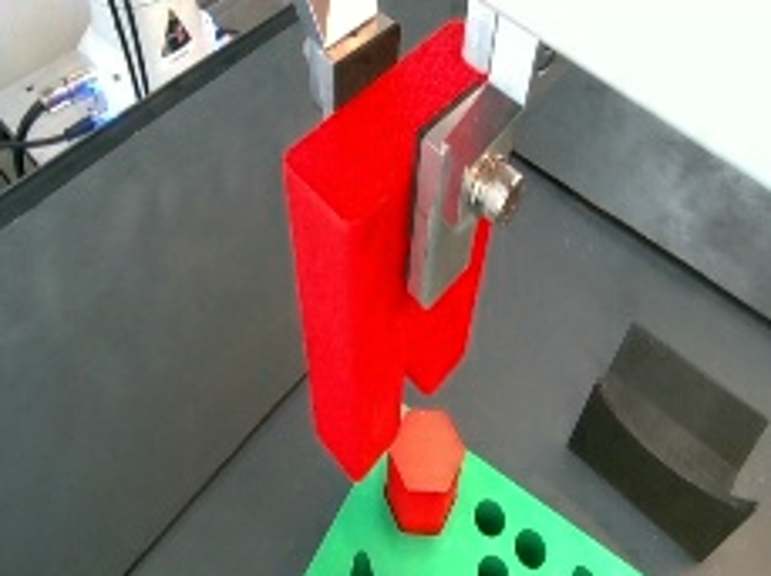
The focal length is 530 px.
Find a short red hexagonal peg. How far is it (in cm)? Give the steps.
Pixel: (425, 456)
Opposite edges: (388, 473), (459, 473)
Size in pixels = 459 − 388 = 71 px
Real size ≈ 4.6 cm
Depth = focal length × real size ÷ size in pixels = 530 × 4.6 ÷ 71 = 34.3 cm
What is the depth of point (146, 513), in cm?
41.6
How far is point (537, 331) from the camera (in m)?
0.52
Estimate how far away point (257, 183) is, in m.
0.47
